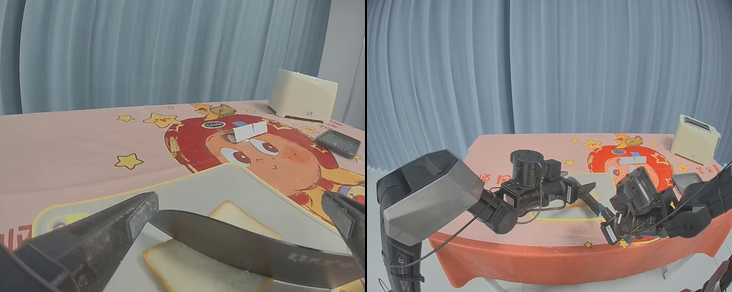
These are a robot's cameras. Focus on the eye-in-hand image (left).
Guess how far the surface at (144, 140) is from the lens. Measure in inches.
12.2 in

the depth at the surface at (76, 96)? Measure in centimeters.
78.5 cm

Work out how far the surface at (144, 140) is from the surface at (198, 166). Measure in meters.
0.109 m

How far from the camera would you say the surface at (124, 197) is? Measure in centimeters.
19.4 cm

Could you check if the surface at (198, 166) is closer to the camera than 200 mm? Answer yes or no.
no

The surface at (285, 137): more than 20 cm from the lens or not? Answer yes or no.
yes

